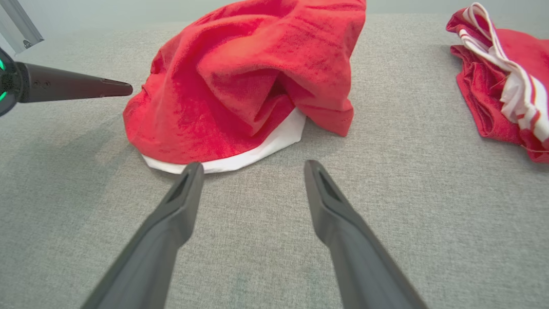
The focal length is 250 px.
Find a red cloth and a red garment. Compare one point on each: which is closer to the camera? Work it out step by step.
Red cloth: at (254, 63), depth: about 15.0 cm
Red garment: at (514, 78), depth: about 19.2 cm
Compare the depths: 15.0 < 19.2
Closer: red cloth
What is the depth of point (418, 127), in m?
0.21
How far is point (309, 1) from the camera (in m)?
0.15
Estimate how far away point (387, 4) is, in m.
0.63
